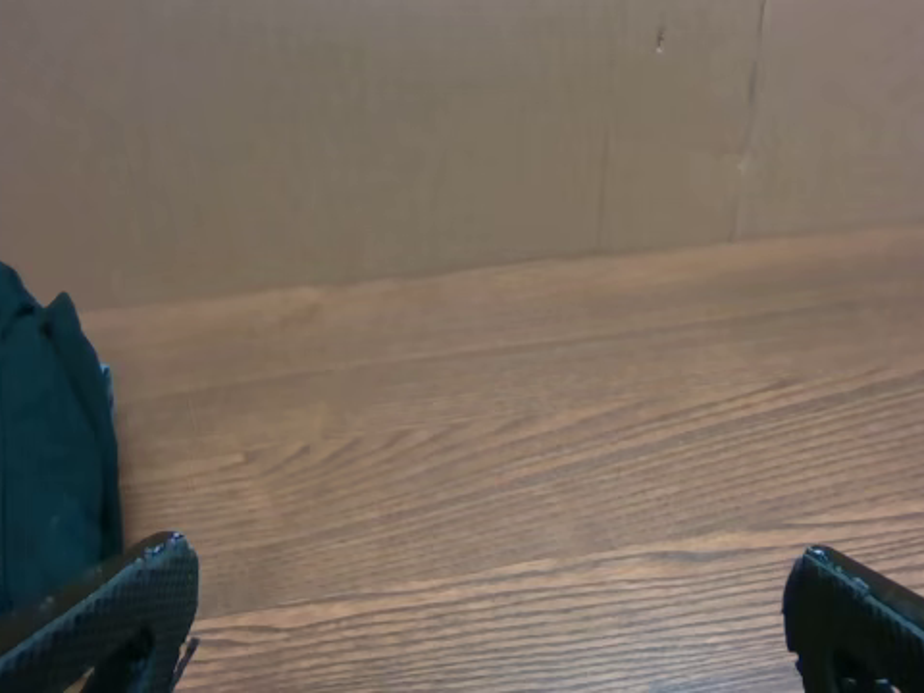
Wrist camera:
In which direction and by how much should the end effector translate sideways to align with the black garment at (x=0, y=516) (cm)?
Answer:
left by 19.9
Compute the distance along the gripper's forward axis from the finger tips to the black garment at (x=0, y=516). Measure in cm.
Answer:
12.2
